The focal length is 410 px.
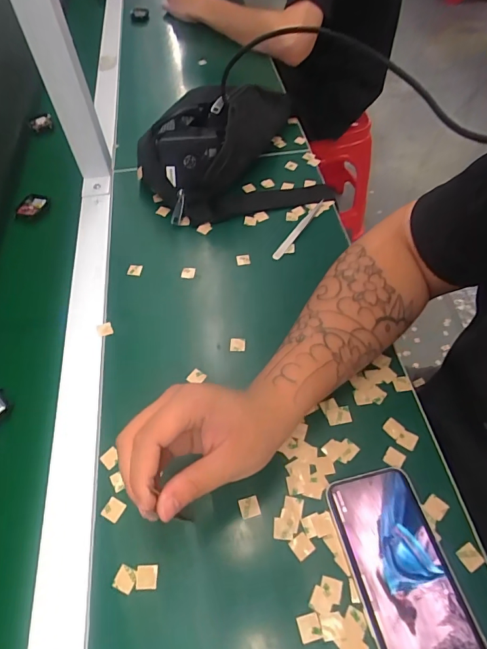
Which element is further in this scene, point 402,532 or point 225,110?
point 225,110

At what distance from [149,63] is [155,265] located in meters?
0.656

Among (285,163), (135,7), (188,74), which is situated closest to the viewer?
(285,163)

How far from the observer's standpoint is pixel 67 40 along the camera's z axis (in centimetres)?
46.9

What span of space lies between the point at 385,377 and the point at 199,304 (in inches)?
8.51

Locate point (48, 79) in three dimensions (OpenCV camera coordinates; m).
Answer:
(-0.239, -0.300, 0.501)

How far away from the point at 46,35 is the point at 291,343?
1.434 feet

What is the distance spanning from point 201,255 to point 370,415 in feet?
0.902

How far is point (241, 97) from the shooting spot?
57.5cm

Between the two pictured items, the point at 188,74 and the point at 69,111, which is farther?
the point at 188,74

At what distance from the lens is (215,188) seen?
54.5 centimetres

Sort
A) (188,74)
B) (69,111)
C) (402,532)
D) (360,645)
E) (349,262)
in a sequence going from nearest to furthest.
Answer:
(360,645) < (402,532) < (349,262) < (69,111) < (188,74)

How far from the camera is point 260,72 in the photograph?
921 mm

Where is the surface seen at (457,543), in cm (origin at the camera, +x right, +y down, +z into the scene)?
(16.7, 17.2, 32.1)

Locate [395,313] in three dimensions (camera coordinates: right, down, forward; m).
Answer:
(0.141, -0.010, 0.380)

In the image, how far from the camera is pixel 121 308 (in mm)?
458

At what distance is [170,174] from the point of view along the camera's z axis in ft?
1.717

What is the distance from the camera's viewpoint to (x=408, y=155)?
1799mm

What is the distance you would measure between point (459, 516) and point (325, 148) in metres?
1.163

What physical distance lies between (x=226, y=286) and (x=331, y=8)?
75.9 cm

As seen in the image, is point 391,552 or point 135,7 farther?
point 135,7

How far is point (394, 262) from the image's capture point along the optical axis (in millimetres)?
390

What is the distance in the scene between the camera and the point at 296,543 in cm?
32.2
